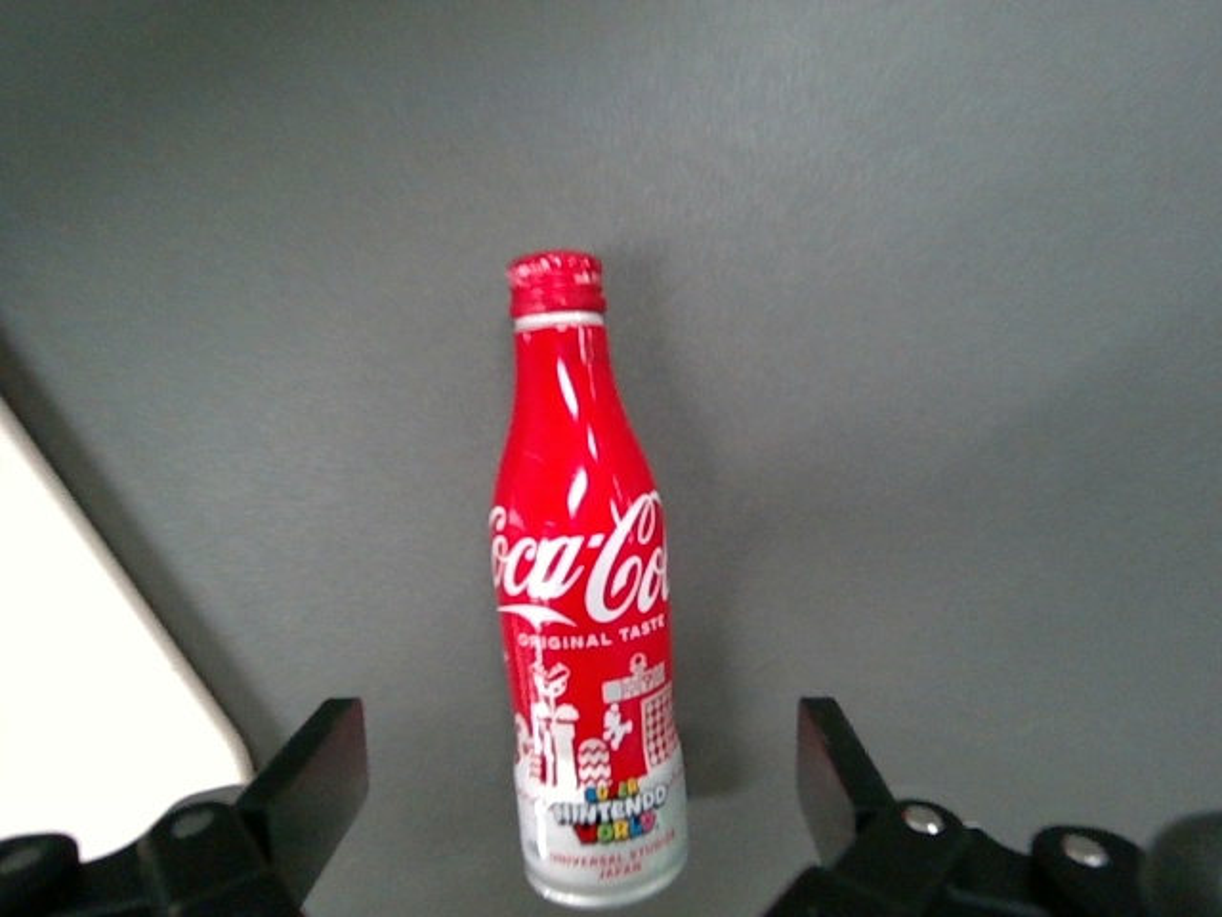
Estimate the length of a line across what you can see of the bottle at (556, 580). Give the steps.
Real size ≈ 5.0 cm
Edges: (494, 586), (667, 572)
Size in pixels = √((667 − 494)² + (586 − 572)²) = 174 px
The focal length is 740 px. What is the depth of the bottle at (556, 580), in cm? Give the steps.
Depth = focal length × real size ÷ size in pixels = 740 × 5.0 ÷ 174 = 21.3 cm
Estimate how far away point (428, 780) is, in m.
0.256
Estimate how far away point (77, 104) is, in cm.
24.5
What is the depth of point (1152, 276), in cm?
23.5
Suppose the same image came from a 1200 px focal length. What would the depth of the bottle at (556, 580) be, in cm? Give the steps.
Depth = focal length × real size ÷ size in pixels = 1200 × 5.0 ÷ 174 = 34.5 cm
